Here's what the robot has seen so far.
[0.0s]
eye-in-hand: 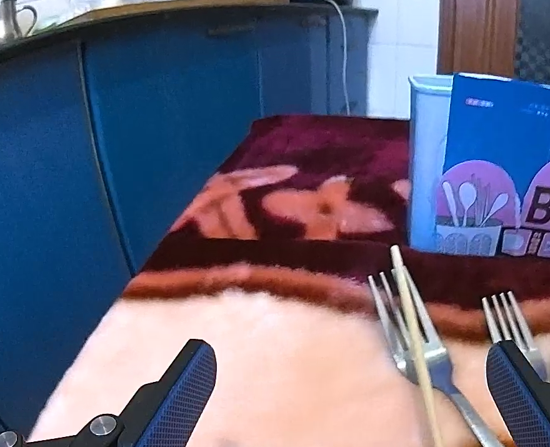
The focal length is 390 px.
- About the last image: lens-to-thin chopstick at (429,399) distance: 14.0 centimetres
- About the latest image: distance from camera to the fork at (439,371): 15.3 centimetres
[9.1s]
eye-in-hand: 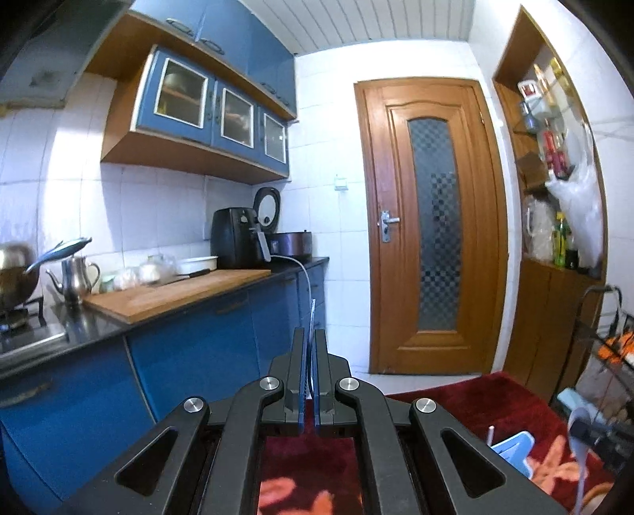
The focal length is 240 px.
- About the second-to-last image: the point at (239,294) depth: 22.2 centimetres
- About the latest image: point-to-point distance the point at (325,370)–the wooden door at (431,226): 137.3 centimetres
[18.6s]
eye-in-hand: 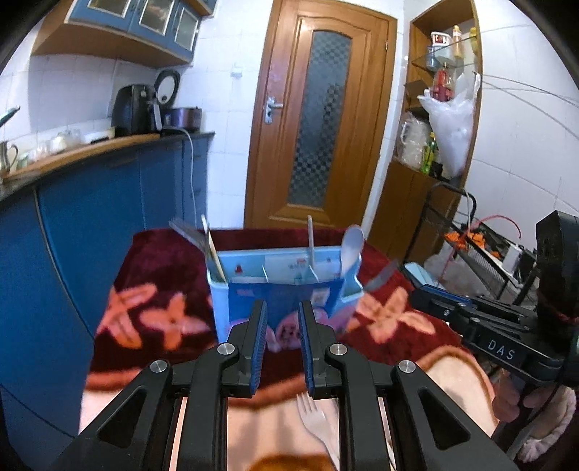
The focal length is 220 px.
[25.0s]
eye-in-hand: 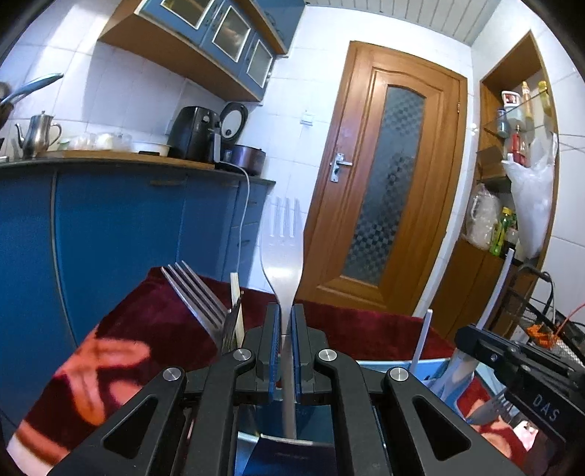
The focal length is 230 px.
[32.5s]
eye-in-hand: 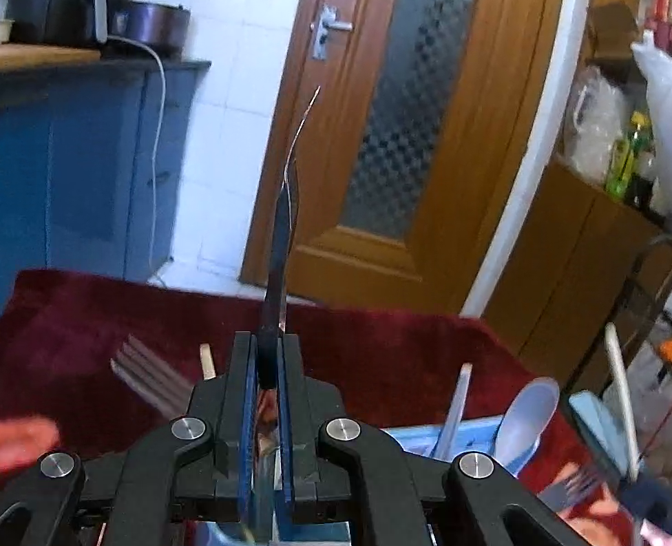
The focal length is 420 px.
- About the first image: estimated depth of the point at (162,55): 64.0 centimetres
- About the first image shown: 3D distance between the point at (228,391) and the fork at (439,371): 9.7 centimetres
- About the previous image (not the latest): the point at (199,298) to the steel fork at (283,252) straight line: 5.7 centimetres
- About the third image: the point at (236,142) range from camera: 135.4 centimetres
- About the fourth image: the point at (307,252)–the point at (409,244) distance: 64.3 centimetres
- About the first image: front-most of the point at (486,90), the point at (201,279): the point at (486,90)
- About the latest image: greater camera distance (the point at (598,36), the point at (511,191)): the point at (511,191)
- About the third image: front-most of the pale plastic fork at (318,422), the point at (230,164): the pale plastic fork at (318,422)
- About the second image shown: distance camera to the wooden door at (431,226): 124.8 centimetres
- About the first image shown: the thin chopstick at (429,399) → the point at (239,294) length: 12.2 centimetres
